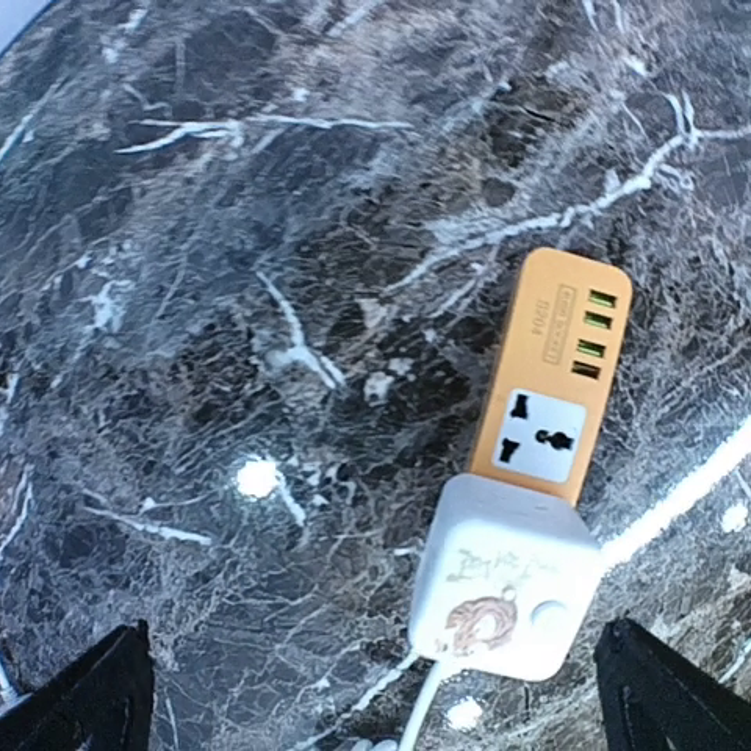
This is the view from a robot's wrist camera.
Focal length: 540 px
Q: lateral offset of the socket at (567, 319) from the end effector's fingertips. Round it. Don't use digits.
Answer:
right by eight centimetres
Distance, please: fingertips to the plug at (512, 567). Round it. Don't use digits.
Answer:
eight centimetres
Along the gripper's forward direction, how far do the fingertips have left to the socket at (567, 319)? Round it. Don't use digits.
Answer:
fourteen centimetres
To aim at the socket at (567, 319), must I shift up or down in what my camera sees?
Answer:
up
